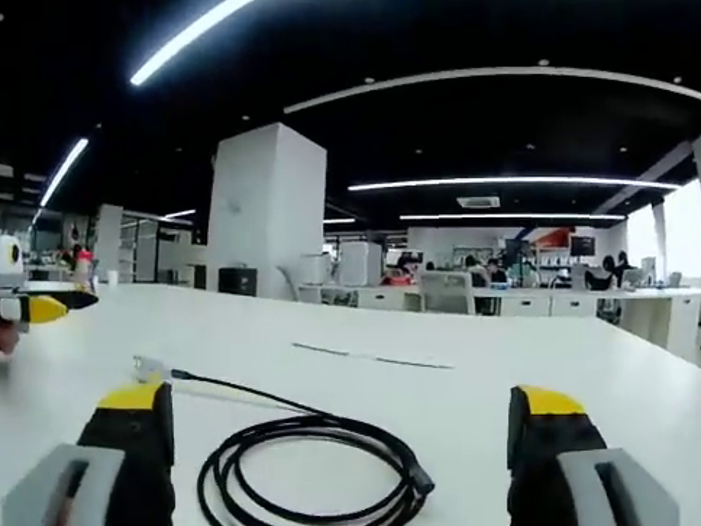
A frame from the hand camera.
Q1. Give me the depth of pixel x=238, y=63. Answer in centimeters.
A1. 227.7

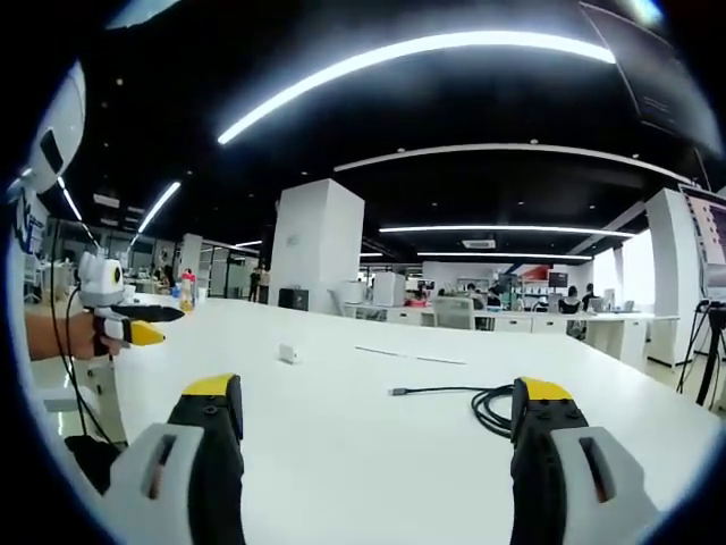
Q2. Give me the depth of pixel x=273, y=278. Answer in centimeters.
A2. 362.3

